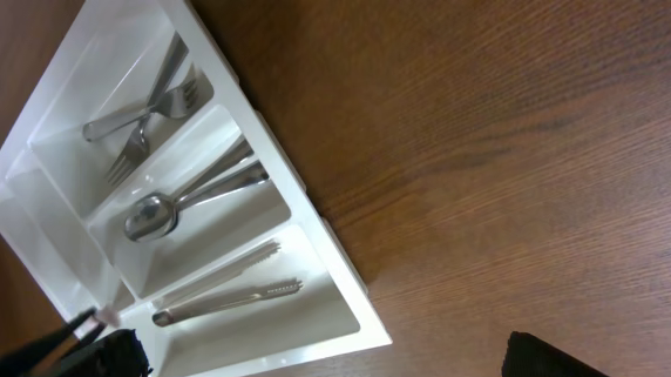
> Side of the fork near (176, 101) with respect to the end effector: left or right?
Left
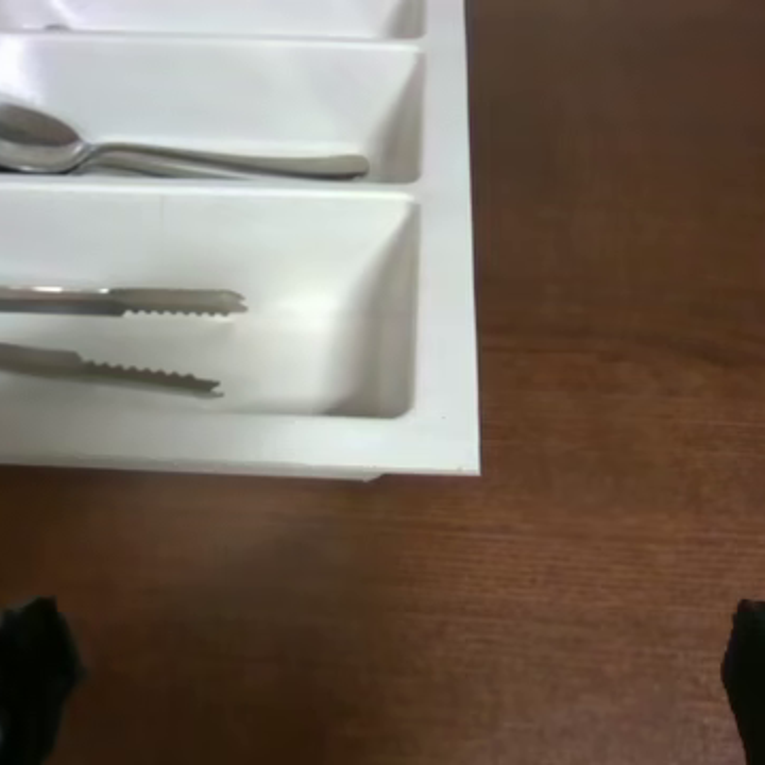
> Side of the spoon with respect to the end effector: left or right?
Left
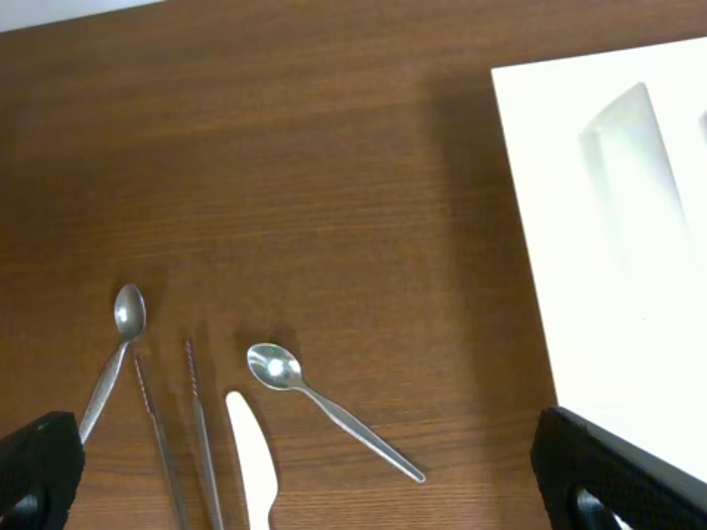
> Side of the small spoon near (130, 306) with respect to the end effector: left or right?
Left
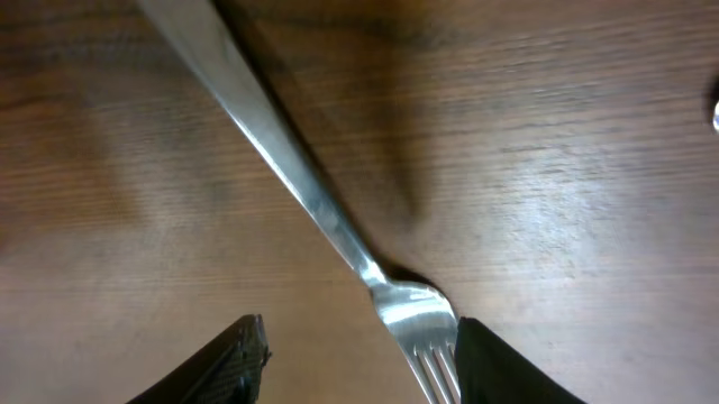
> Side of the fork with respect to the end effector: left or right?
Right
